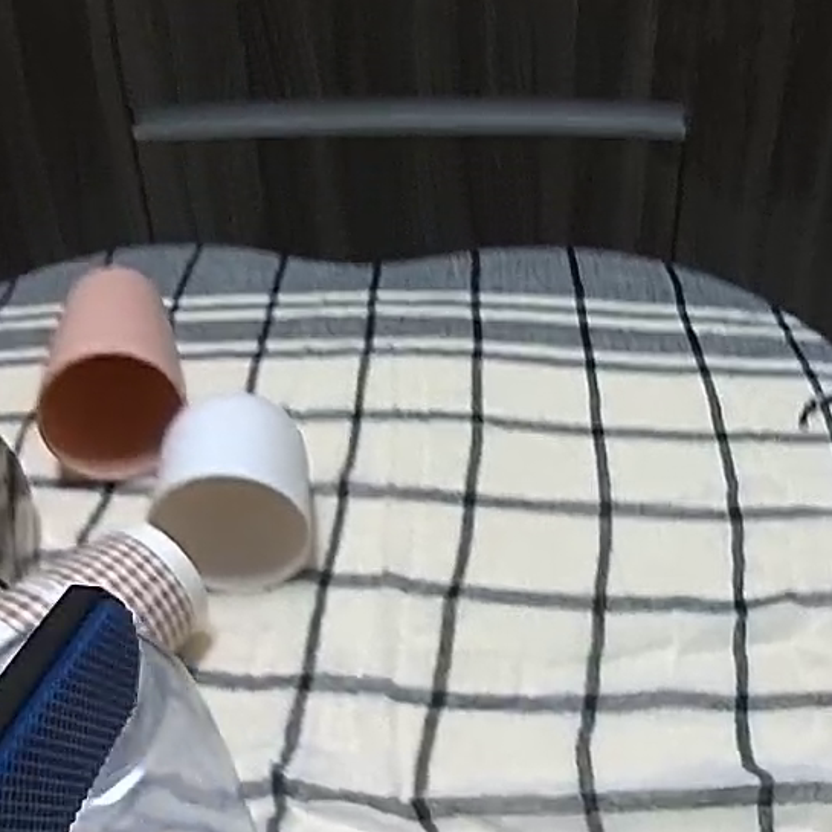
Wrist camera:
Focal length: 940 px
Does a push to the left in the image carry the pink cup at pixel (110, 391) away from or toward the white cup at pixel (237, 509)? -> Away from
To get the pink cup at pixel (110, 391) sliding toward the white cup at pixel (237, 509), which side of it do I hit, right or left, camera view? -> Left
